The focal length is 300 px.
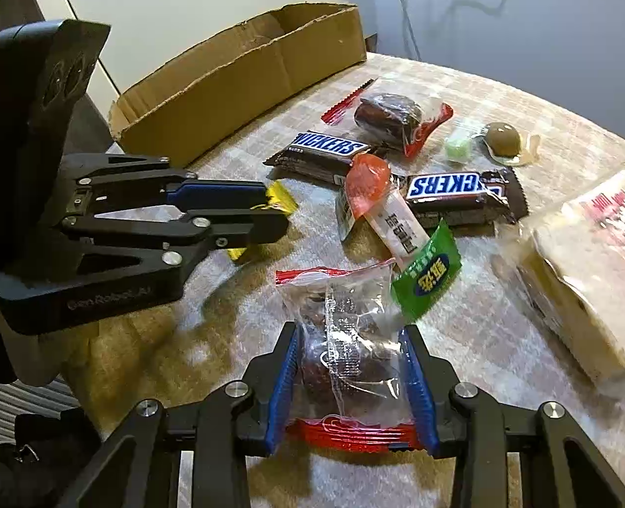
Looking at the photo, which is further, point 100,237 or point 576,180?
point 576,180

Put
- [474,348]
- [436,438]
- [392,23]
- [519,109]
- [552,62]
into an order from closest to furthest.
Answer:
1. [436,438]
2. [474,348]
3. [519,109]
4. [552,62]
5. [392,23]

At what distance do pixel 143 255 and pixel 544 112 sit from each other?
28.9cm

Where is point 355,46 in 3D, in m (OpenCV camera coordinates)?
(0.038, -0.211, 0.256)

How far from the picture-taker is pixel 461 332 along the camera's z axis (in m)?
0.12

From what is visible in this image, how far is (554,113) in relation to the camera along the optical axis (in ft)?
0.57

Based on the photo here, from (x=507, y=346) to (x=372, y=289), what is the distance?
0.221 ft

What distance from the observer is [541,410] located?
5.7cm

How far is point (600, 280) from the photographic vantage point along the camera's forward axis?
3.23 inches

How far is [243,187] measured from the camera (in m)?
0.17

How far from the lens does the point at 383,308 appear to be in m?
0.12

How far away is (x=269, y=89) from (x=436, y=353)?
0.795ft

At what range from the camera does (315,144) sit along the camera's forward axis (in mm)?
183

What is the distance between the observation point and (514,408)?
0.211 ft

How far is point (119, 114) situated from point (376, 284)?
13.54 inches

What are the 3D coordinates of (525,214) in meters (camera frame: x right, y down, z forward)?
(0.104, -0.020, 0.122)

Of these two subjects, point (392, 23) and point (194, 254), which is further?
point (392, 23)
